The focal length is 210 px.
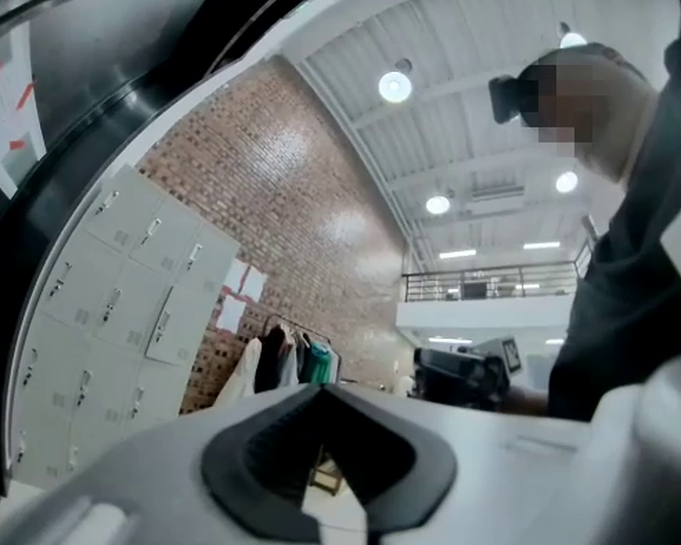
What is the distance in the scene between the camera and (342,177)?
135.16 inches

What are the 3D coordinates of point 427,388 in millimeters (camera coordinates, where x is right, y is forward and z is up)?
(130, 273, -165)

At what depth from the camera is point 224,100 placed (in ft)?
5.36

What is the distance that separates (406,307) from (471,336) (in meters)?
1.67

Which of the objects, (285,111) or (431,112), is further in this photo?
(431,112)

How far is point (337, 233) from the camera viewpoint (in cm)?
310.7

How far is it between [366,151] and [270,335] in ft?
13.49

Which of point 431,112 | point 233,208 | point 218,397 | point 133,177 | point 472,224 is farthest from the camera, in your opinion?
point 472,224

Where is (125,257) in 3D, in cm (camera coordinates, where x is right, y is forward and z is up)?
(-107.0, 72.1, 8.9)

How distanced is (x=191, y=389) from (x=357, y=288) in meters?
2.77

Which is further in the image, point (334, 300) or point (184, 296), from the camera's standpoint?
point (334, 300)

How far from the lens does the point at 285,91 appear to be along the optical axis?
242.0 centimetres

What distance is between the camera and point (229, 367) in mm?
1512

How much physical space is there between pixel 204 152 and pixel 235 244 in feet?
3.37

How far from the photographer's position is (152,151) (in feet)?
3.60

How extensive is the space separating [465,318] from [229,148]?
483.0 cm

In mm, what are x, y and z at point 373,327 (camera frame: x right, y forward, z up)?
(631, 3901, -1033)

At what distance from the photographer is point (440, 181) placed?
4.79 metres

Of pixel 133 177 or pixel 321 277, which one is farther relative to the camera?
pixel 321 277

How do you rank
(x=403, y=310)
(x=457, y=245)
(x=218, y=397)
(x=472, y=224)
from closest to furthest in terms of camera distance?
(x=218, y=397) → (x=403, y=310) → (x=472, y=224) → (x=457, y=245)

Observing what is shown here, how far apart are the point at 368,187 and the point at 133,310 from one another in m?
4.43

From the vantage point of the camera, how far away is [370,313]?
382.8 cm

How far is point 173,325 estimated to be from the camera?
0.90 metres
